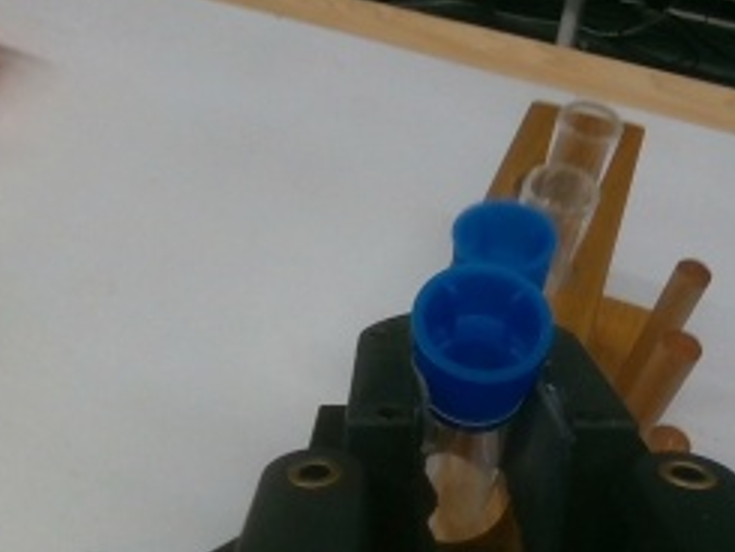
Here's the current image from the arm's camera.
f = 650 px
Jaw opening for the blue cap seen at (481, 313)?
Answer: About 1.7 centimetres
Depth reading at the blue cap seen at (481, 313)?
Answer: About 8.6 centimetres
